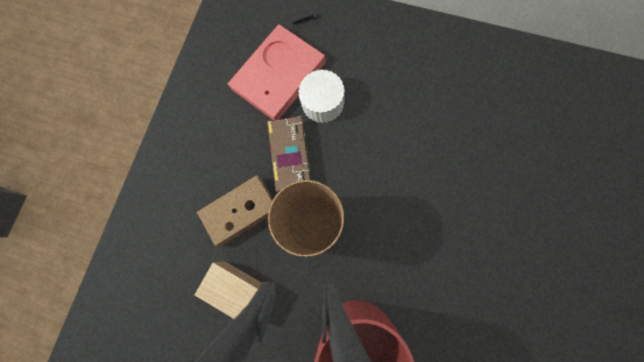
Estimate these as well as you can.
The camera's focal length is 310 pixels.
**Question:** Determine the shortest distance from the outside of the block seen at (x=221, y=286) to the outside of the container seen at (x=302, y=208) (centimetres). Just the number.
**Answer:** 5.8

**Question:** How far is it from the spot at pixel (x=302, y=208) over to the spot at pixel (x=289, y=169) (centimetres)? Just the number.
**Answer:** 5.0

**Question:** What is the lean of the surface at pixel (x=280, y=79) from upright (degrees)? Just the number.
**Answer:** 90

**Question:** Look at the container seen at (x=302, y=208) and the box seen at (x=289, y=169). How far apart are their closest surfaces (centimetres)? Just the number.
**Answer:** 1.1

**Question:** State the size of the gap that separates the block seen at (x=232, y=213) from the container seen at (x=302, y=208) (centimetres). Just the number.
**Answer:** 1.5

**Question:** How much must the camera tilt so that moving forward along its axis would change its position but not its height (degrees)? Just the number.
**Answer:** 78

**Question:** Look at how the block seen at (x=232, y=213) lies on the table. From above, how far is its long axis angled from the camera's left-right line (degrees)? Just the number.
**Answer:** 32

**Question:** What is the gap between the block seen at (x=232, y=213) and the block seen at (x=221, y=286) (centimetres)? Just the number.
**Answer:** 1.9

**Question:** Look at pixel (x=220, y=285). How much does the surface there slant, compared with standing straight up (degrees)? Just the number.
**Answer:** 90

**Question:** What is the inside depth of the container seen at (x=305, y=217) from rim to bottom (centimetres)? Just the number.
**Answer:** 8.8

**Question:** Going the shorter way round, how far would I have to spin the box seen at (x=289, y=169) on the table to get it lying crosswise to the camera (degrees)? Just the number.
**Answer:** 82

